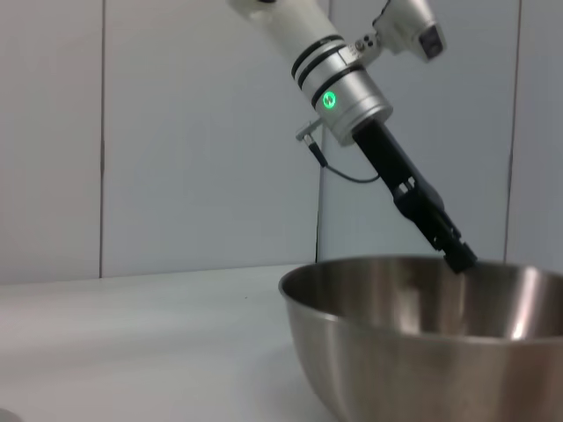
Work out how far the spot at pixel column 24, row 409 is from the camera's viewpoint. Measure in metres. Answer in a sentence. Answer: The estimated depth of the spot at pixel column 24, row 409 from the camera is 0.405 metres.
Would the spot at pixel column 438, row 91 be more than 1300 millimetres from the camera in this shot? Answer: No
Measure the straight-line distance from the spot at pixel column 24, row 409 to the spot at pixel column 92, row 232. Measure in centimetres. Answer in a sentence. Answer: Between the spot at pixel column 24, row 409 and the spot at pixel column 92, row 232, the distance is 45.0 centimetres.
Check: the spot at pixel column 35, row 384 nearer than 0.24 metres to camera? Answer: No
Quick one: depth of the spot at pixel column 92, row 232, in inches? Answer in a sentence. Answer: Measured from the camera, the spot at pixel column 92, row 232 is 32.5 inches away.
